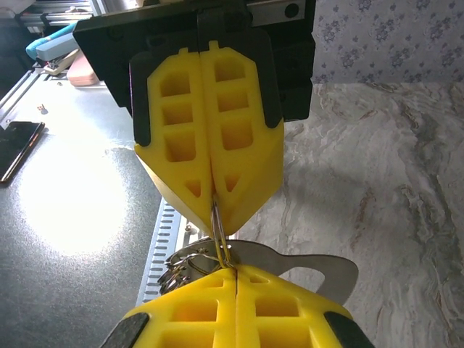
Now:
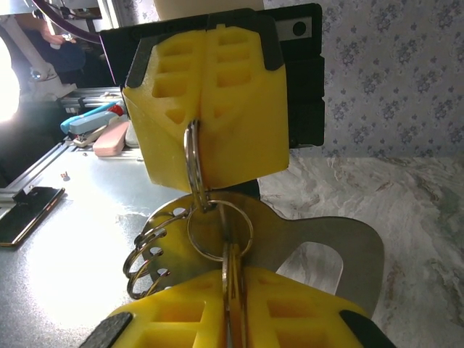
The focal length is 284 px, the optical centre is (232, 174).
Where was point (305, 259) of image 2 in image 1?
[287, 187]
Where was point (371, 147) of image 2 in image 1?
[360, 72]
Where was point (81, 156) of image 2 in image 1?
[56, 86]
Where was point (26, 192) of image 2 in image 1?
[4, 127]
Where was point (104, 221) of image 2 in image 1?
[90, 155]
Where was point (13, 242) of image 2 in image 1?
[2, 179]
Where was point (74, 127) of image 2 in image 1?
[42, 52]
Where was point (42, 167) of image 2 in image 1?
[15, 99]
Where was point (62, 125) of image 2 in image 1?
[28, 50]
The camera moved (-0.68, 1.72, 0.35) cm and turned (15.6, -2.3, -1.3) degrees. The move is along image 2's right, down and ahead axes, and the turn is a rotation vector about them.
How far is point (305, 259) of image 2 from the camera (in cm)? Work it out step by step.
Same point in image 1: (287, 187)
Lens distortion: small
Without the rotation = (287, 187) rotated by (-15.6, 2.3, 1.3) degrees = (301, 269)
Parallax in y = 269 - 259 = 10 px
Pixels from centre = 269 - 174 = 95 px
Depth = (focal length * move down - pixels from centre * move ahead) / parallax = (284 * 1.72 - 95 * 0.35) / 10 = (488.48 - 33.25) / 10 = 455.23 / 10 = 45.5 cm
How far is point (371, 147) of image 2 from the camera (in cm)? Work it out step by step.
Same point in image 1: (360, 72)
Lens distortion: small
Without the rotation = (360, 72) rotated by (-15.6, 2.3, 1.3) degrees = (368, 155)
Parallax in y = 155 - 147 = 8 px, too small to triangulate
Estimated depth ~ 72.0 cm
